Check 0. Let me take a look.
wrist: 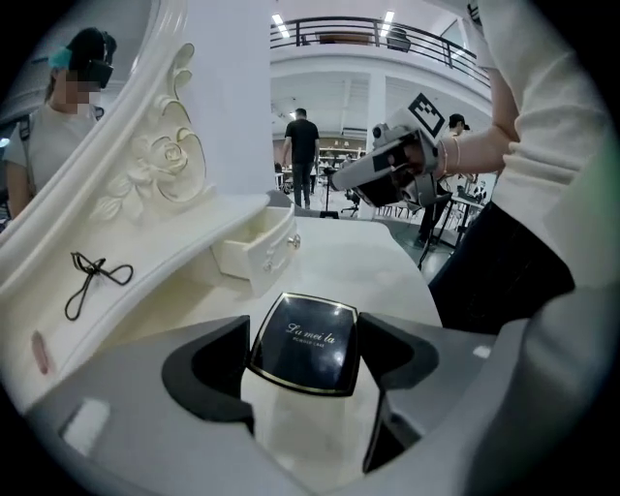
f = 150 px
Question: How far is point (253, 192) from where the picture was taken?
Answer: 51.5 cm.

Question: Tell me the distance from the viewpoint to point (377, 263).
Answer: 24.4 cm.

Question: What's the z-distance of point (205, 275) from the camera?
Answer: 18.7 cm.

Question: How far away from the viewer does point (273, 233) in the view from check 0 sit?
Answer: 18.5 cm.

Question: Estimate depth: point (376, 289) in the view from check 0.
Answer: 19.6 cm.

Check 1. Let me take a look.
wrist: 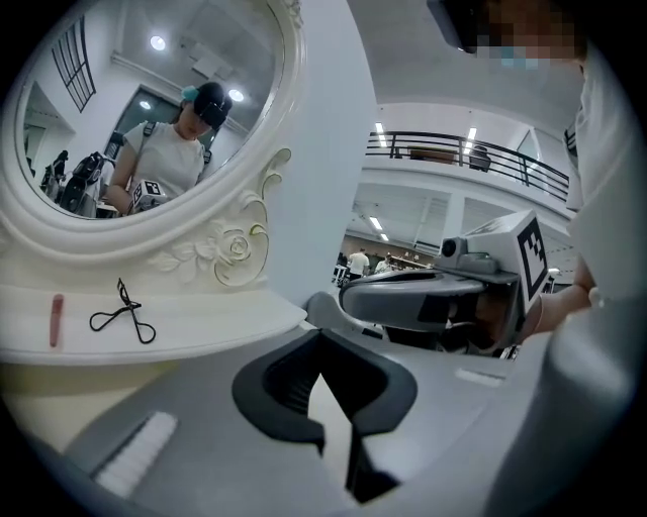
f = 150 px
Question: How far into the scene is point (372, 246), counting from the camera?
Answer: 438.9 cm.

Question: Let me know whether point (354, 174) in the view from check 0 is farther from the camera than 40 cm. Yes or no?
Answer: No.

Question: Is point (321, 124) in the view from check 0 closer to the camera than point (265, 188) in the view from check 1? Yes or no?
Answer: No.

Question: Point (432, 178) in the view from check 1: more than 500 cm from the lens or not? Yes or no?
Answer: No.

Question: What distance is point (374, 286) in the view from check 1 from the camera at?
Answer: 10.6 cm.

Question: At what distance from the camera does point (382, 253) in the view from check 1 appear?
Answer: 424.5 cm.

